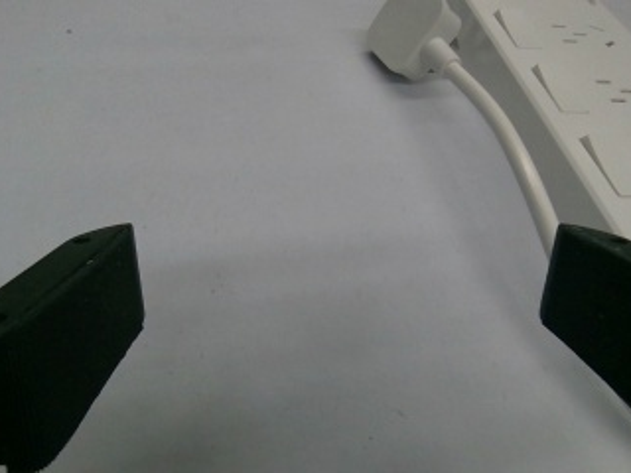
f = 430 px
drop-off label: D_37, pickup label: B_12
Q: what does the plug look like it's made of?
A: it looks like it's made of hard plastic.
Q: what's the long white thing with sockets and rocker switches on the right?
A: it's a power strip.
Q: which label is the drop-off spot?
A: the drop-off label is D_37.
Q: Which object lies further away from the lens, pixel 265,77 or pixel 160,292?
A: pixel 265,77
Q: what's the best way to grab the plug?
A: by its body, not the cord
